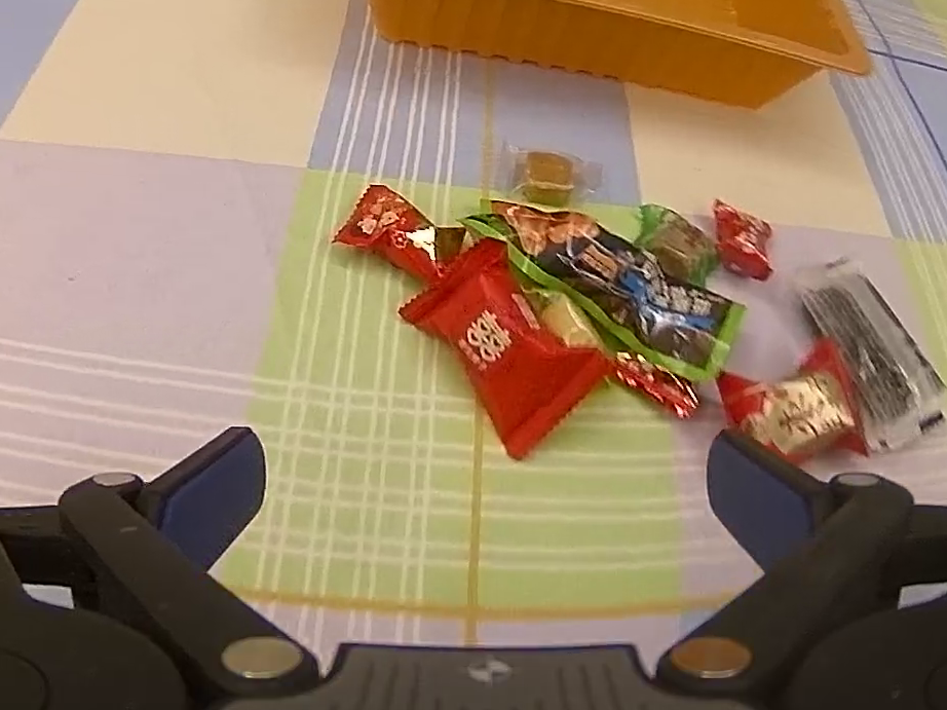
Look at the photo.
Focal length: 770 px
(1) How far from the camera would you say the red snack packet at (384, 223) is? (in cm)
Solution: 28.7 cm
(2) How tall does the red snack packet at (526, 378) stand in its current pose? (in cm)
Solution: 3.4 cm
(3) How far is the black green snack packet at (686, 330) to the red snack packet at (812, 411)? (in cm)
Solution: 5.7 cm
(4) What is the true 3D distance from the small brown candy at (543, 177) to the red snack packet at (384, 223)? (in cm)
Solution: 7.9 cm
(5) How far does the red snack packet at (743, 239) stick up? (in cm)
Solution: 1.9 cm
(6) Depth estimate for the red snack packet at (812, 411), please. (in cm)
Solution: 26.0 cm
